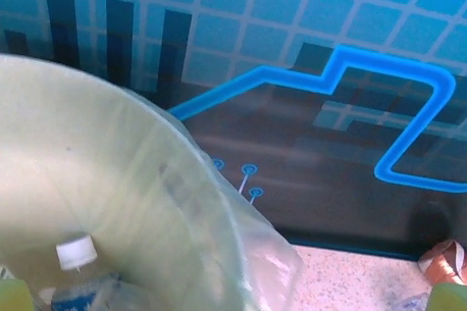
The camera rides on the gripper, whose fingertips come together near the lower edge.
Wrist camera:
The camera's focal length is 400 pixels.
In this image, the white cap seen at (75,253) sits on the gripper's left.
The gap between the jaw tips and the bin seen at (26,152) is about 9 inches.
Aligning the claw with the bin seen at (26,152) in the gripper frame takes 6 inches left and 2 inches down.
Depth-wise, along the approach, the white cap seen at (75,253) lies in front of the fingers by 7 inches.
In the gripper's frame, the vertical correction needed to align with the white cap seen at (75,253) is 6 inches down.
